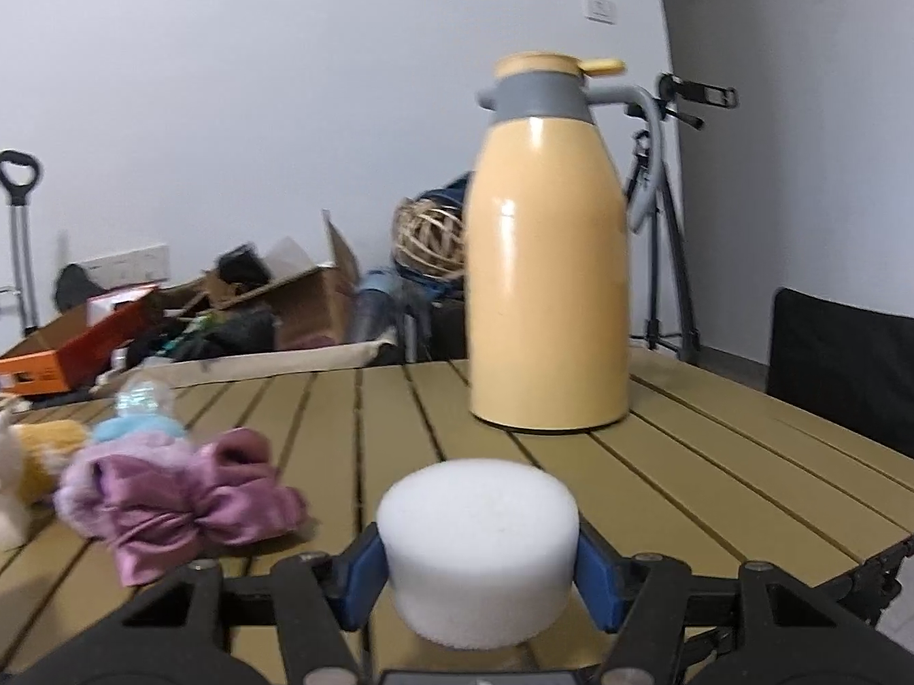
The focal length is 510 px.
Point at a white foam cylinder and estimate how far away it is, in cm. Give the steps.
Location: (480, 535)
Edge pixels: (389, 573), (579, 530)
Apparent size = sqrt((579 - 389)**2 + (573 - 530)**2) = 195 px
True size ~ 4.8 cm
Depth = focal length * true size / apparent size = 510 * 4.8 / 195 = 12.6 cm
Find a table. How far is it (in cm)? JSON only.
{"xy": [717, 467], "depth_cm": 31.8}
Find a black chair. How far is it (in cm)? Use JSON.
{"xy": [861, 372], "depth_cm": 48.5}
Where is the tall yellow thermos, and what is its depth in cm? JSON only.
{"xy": [548, 263], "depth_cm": 36.0}
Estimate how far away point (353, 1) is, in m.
0.94
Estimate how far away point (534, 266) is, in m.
0.36
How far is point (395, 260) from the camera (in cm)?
109.3
